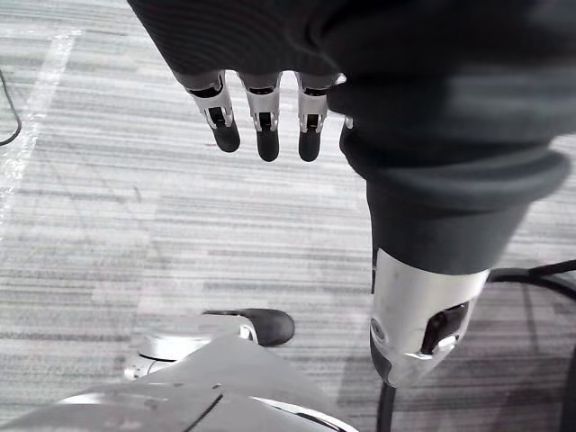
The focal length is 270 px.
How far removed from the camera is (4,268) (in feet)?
1.621

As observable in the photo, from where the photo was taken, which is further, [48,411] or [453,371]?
[453,371]

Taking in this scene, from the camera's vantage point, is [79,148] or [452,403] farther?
[79,148]

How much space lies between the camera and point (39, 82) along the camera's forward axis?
62.8 centimetres

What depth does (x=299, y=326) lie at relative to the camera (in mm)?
529

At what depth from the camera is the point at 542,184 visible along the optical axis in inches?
2.36

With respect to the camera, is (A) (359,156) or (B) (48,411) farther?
(B) (48,411)

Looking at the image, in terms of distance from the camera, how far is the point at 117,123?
0.618 meters

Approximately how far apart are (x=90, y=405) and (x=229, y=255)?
1.432ft

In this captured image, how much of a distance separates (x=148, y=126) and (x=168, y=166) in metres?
0.118

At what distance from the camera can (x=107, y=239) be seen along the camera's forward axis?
53.1cm

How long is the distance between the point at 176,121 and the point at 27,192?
0.327 meters

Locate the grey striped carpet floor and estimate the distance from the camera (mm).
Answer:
(136, 226), 546 mm

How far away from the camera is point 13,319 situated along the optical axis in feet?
1.547

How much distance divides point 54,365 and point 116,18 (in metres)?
0.841

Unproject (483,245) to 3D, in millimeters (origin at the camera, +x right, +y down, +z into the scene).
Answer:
(51, 6, 74)

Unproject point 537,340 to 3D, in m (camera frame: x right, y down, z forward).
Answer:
(0.515, 0.247, 0.578)

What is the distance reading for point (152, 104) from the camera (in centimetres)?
64.7
